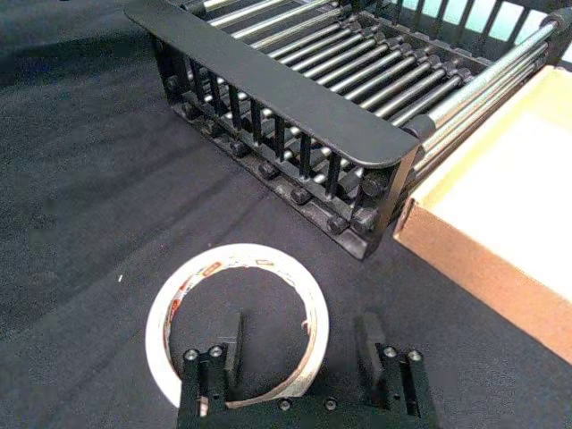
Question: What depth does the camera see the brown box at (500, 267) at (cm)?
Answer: 17.3

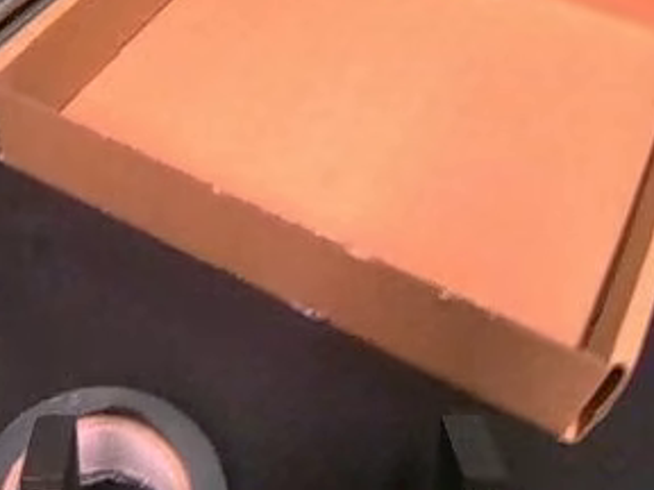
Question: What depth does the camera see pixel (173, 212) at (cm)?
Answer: 26.4

